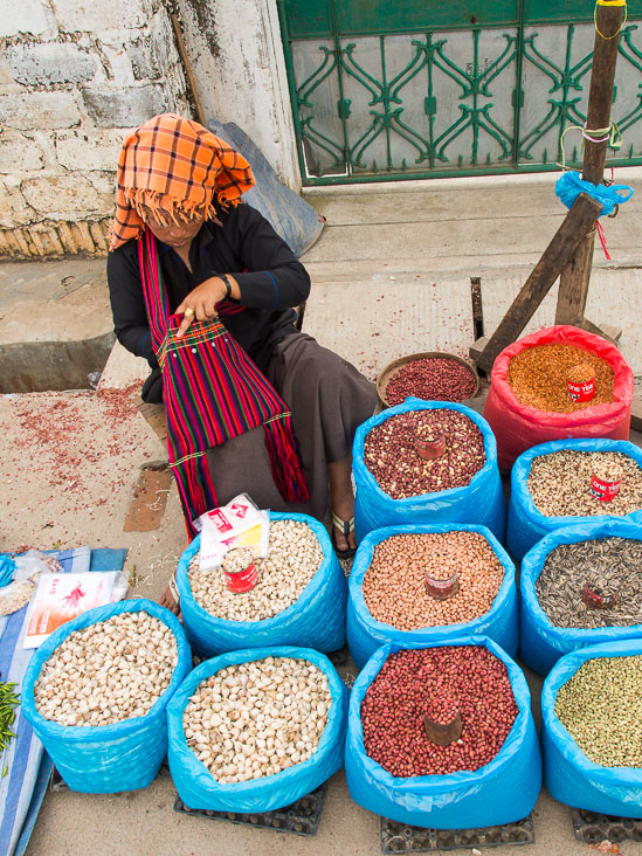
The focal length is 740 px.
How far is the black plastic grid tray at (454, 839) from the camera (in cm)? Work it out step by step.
Opposite edges: (380, 835), (534, 834)
True span ≈ 40.0 cm
Span in the image = sqrt((534 - 380)^2 + (835 - 834)^2) = 154 px
Distance from the camera = focal length * true span / span in the image = 740 * 40.0 / 154 = 192.2 cm
